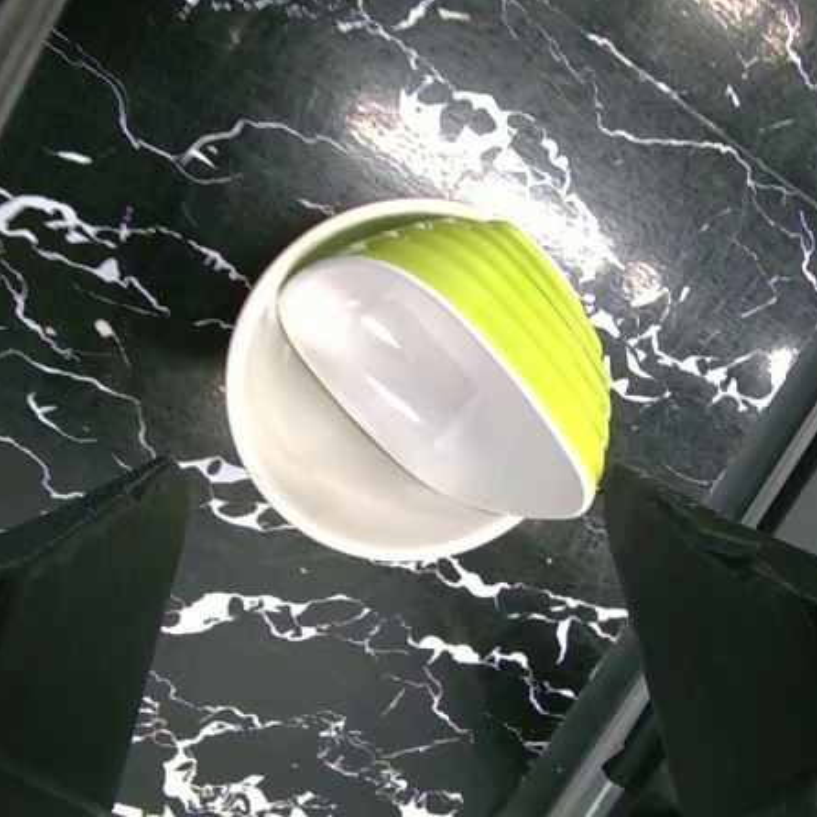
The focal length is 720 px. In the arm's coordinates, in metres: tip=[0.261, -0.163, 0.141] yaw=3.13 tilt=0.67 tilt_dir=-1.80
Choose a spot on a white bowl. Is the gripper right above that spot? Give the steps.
White bowl: at (325, 477)
Going straight down, the gripper lands at: (358, 389)
Error right in the image ≈ -0.011 m
Error up in the image ≈ -0.031 m
Image right, in the arm's axes = (cos(yaw), sin(yaw)) = (cos(3.13), sin(3.13)) = (-1.000, 0.012)
Image up, in the arm's axes = (-sin(yaw), cos(yaw)) = (-0.012, -1.000)
Move = error right × image right + error up × image up = -0.011 × (-1.000, 0.012) + (-0.031) × (-0.012, -1.000) = (0.011, 0.031) m
Target = tip + move = (0.261, -0.163) + (0.011, 0.031) = (0.272, -0.132) m
Distance to move = √(0.011² + 0.031²) = 0.033 m
Lined up (within 0.02 m)? 0.033 ≥ 0.02, so no
